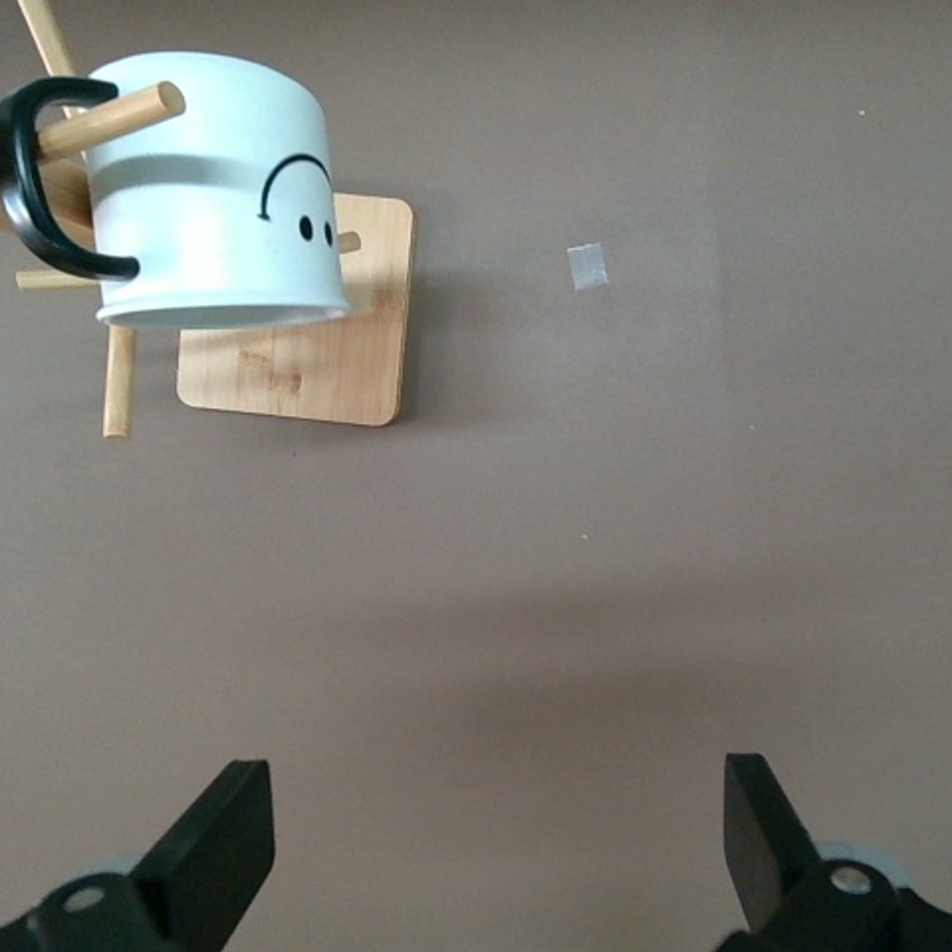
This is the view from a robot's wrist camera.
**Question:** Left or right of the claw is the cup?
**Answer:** The side of the gripper that the cup is on is the left.

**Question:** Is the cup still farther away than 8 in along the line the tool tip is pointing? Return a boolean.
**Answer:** False

